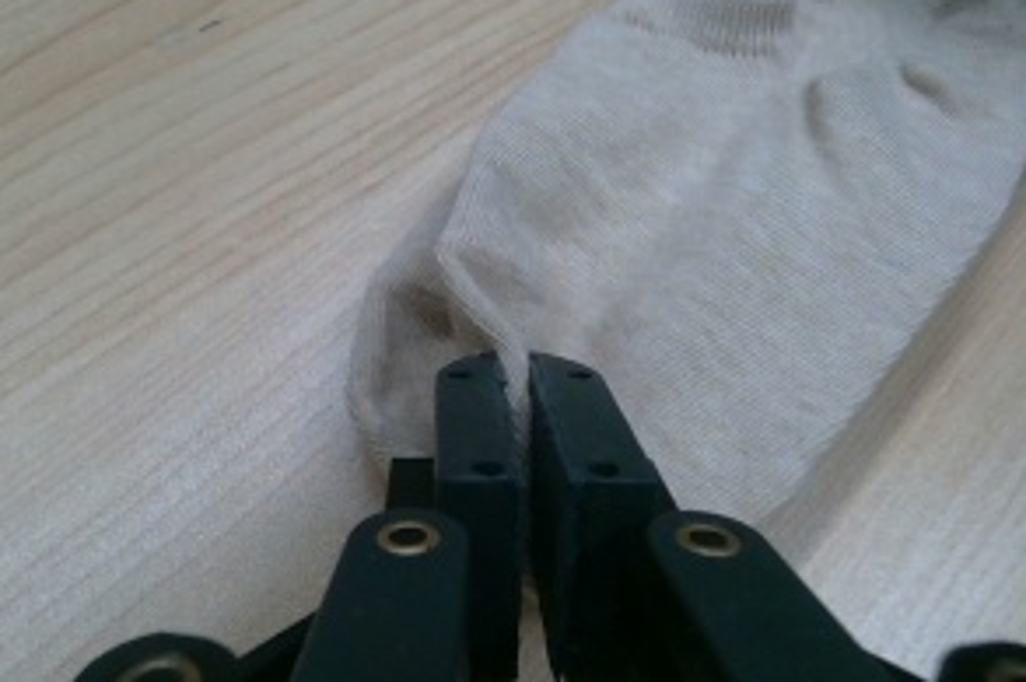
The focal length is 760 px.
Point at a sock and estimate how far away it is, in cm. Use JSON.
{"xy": [719, 222], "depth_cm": 14.7}
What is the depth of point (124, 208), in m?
0.152
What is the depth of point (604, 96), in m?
0.162
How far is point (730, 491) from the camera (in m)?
0.112
